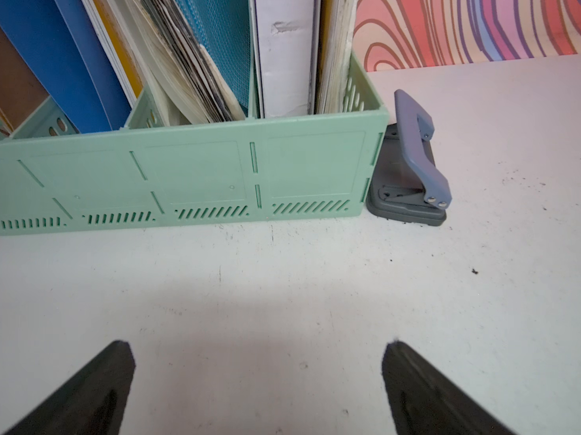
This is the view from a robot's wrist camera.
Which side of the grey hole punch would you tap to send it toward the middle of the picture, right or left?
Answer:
Right
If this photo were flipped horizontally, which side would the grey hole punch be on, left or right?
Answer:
Left
